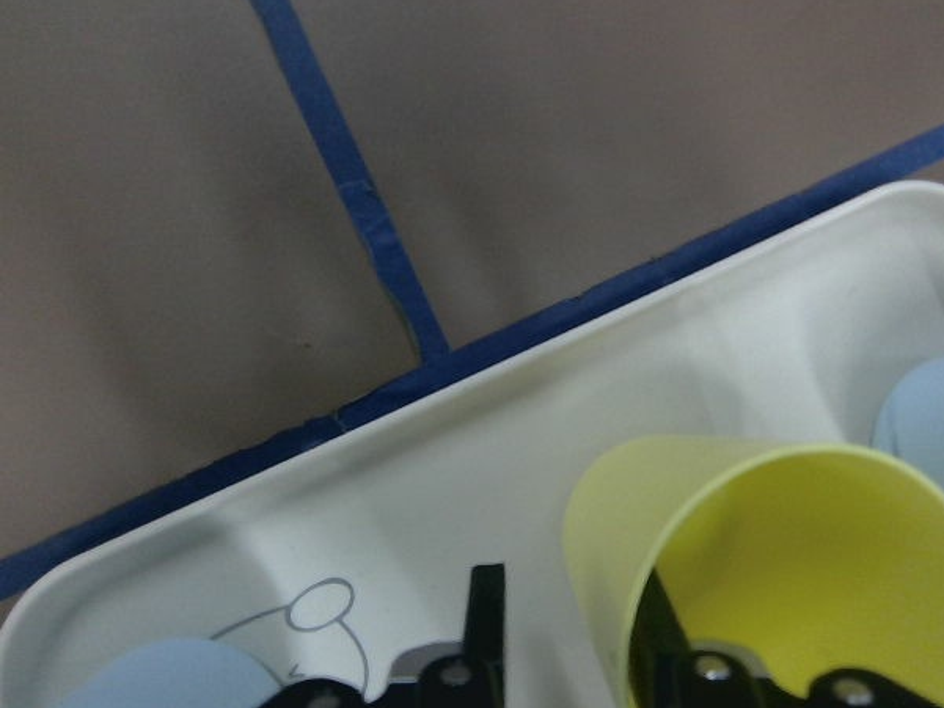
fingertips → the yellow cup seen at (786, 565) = 7.4 centimetres
